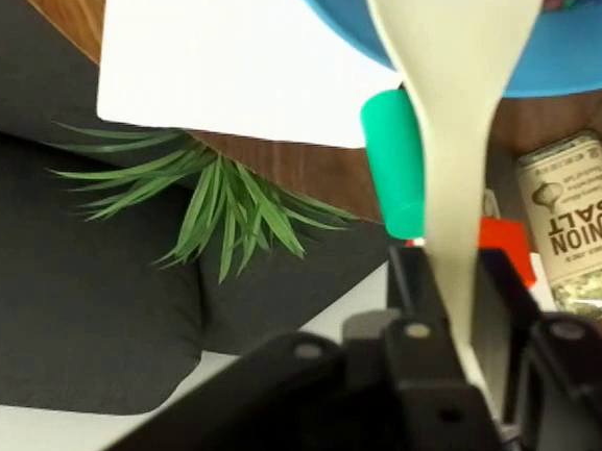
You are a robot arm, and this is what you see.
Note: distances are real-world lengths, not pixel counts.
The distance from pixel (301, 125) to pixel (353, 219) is 98 centimetres.
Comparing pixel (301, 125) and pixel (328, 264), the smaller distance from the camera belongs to pixel (301, 125).
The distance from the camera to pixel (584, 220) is 34 centimetres.
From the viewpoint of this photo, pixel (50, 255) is 121 centimetres away.
